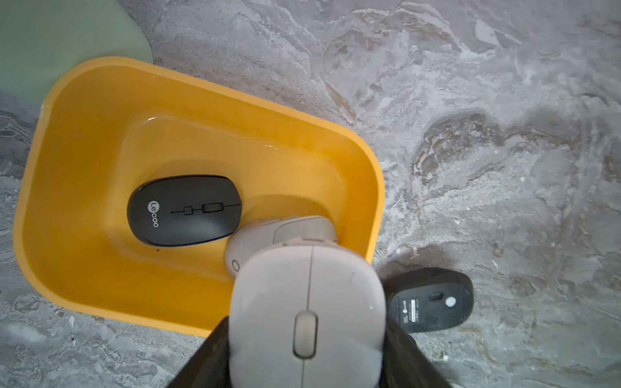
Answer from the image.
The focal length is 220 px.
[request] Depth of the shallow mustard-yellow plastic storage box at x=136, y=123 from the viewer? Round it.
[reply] 0.20 metres
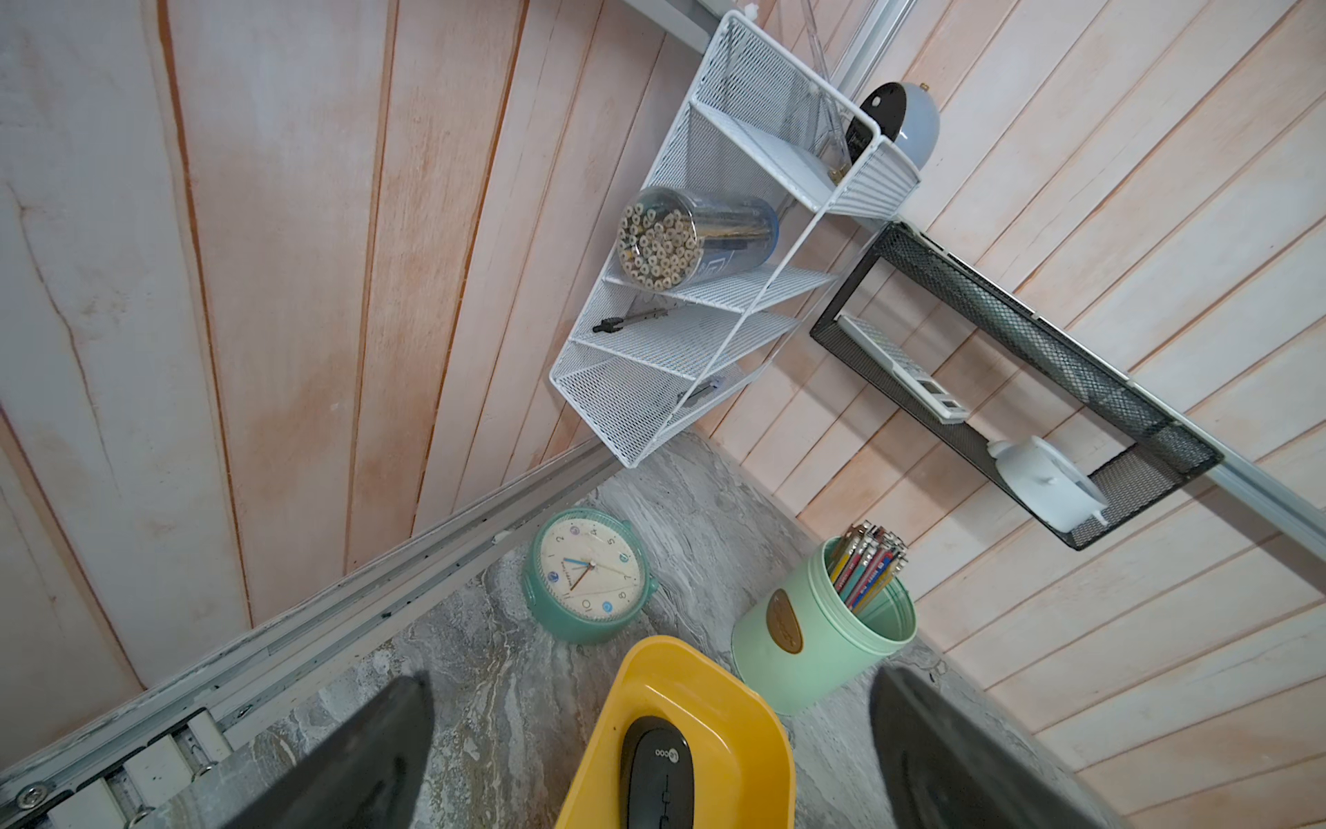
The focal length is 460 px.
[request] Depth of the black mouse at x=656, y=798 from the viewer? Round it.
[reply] 0.35 metres
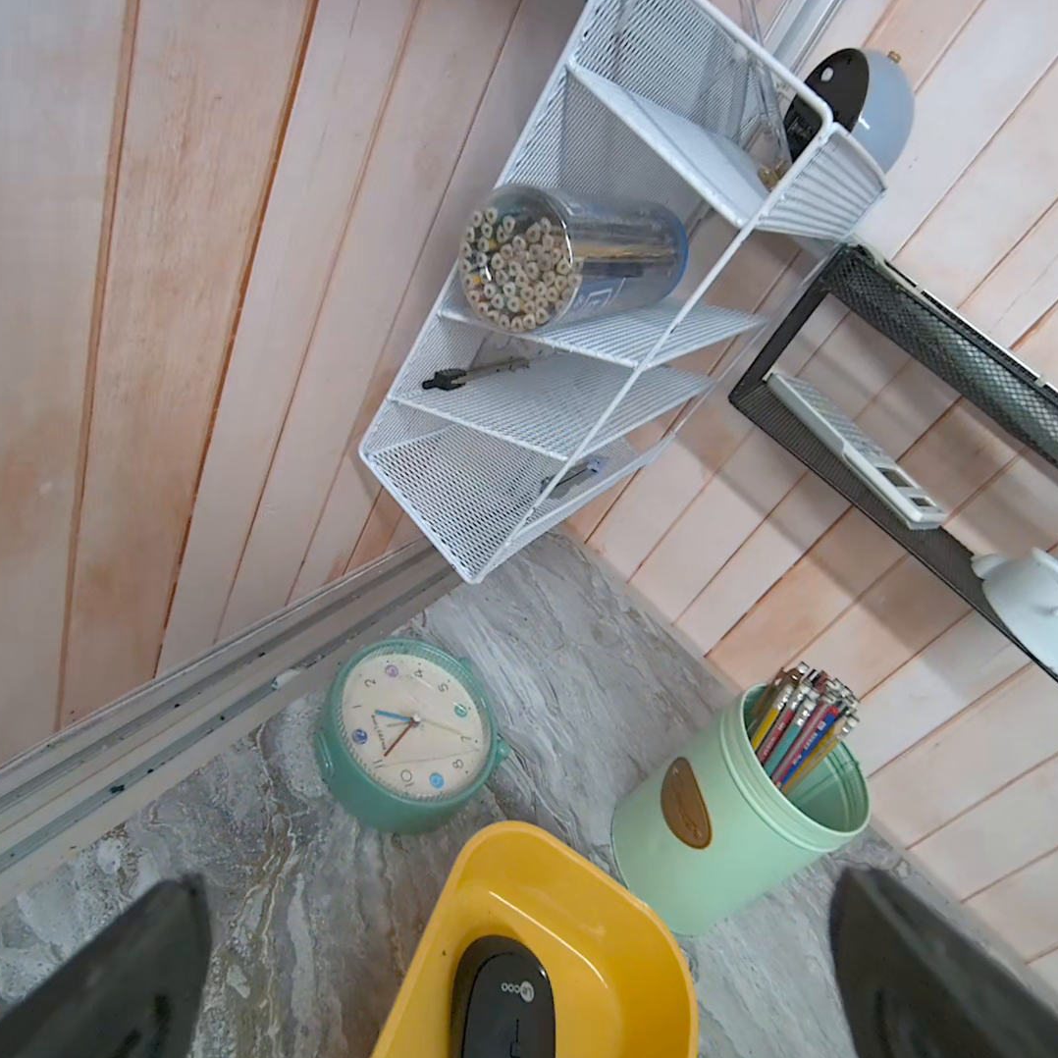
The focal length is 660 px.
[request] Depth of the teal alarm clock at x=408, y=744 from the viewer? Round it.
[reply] 0.44 metres
